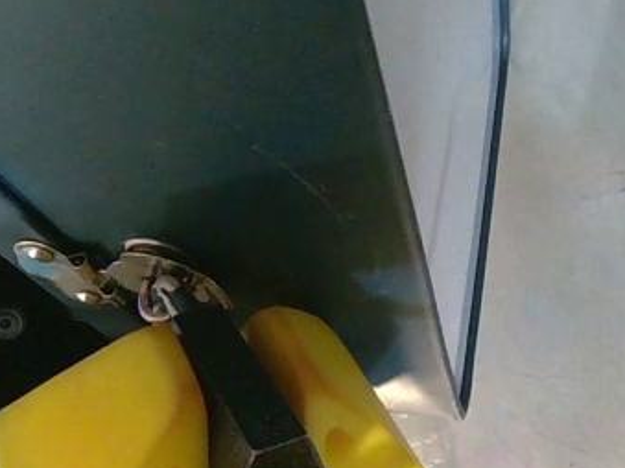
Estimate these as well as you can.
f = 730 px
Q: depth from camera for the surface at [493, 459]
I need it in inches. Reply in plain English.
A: The camera is 12.5 inches from the surface at [493, 459].
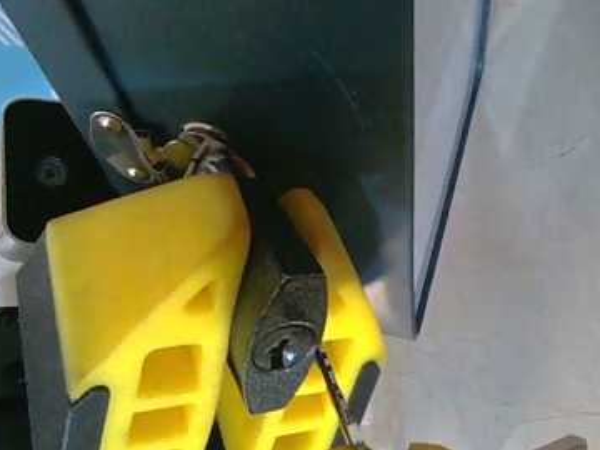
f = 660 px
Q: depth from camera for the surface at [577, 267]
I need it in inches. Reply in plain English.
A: The camera is 7.6 inches from the surface at [577, 267].
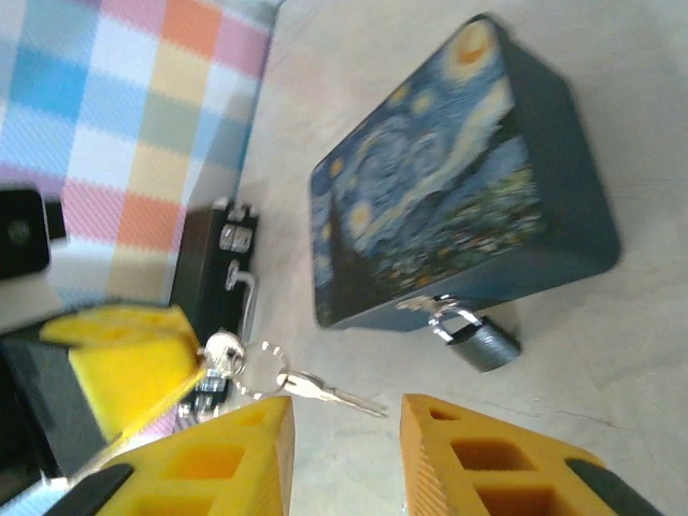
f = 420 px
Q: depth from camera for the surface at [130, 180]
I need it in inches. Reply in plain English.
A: The camera is 27.6 inches from the surface at [130, 180].
